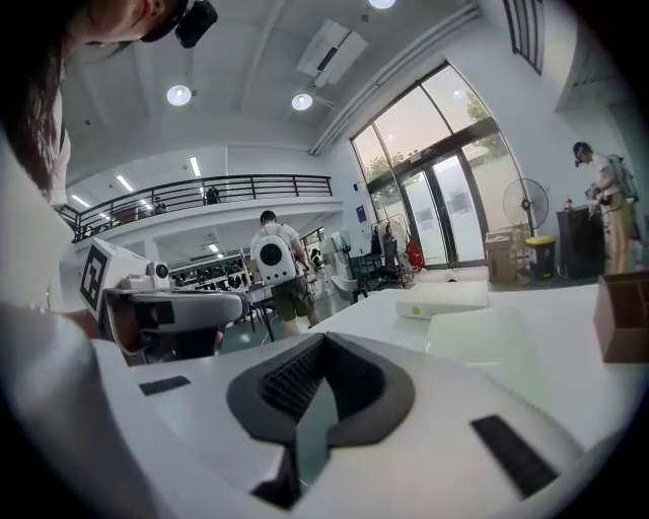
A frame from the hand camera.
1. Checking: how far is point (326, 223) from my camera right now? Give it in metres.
Roughly 5.75 meters.
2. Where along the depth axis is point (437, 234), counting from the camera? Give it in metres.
Point (437, 234) sits about 2.93 meters away.
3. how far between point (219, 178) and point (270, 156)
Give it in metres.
approx 1.73 meters
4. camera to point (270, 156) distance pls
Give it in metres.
Roughly 4.03 meters.
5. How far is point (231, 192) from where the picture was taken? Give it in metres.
It's 3.38 meters away.
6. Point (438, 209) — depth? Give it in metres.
It's about 2.79 meters away.
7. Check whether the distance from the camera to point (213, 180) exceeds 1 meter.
yes
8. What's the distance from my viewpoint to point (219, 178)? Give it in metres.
3.11 meters.
